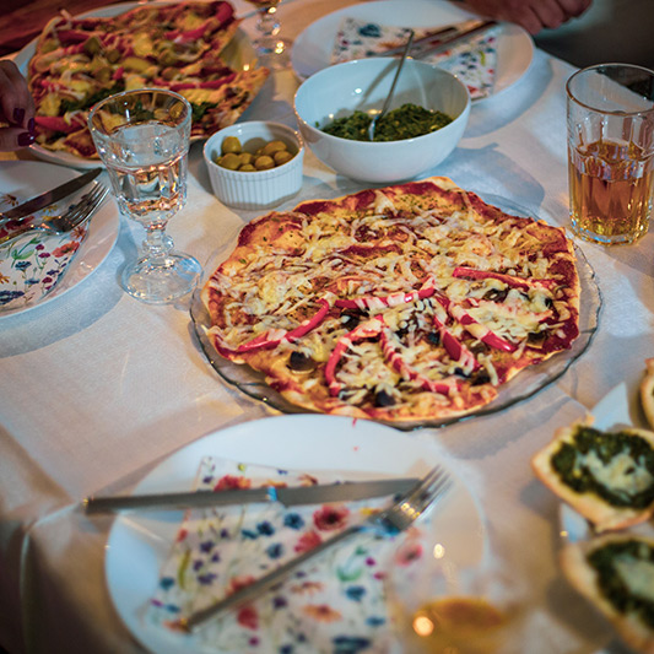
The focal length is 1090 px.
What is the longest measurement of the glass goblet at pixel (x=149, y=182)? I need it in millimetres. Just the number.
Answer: 183
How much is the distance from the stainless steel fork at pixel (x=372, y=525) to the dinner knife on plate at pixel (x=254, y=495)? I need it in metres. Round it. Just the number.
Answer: 0.08
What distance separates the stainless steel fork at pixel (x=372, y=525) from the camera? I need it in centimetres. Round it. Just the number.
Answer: 69
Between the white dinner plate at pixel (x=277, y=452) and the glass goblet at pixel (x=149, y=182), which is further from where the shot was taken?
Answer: glass goblet
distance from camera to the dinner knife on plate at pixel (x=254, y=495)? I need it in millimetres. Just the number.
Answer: 706
